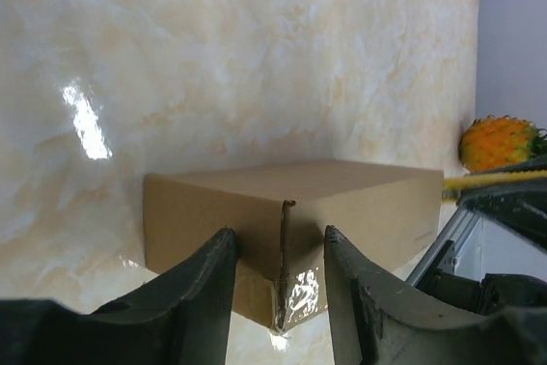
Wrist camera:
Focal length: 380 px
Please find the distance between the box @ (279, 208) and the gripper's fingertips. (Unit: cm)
2.1
